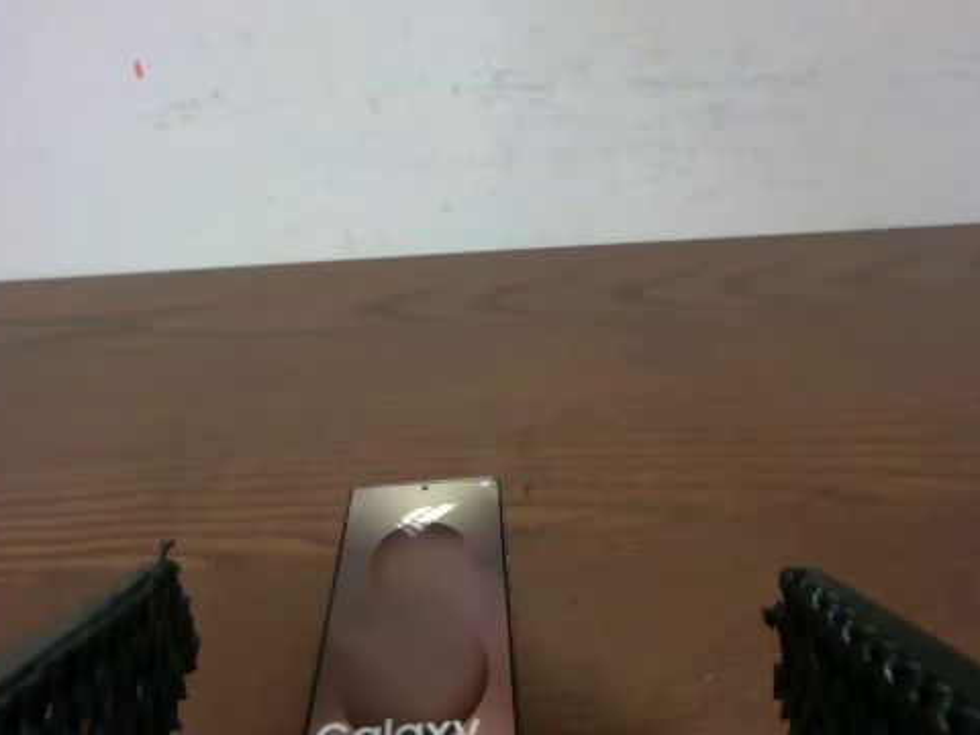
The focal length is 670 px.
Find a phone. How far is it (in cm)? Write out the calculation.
Pixel: (417, 650)
Opposite edges: (329, 606), (507, 606)
Apparent size = 507 − 329 = 178 px
Physical size ≈ 7.6 cm
Depth = focal length × physical size / apparent size = 670 × 7.6 / 178 = 28.6 cm
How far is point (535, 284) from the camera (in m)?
0.55
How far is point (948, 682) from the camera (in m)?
0.06
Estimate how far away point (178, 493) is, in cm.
34.5
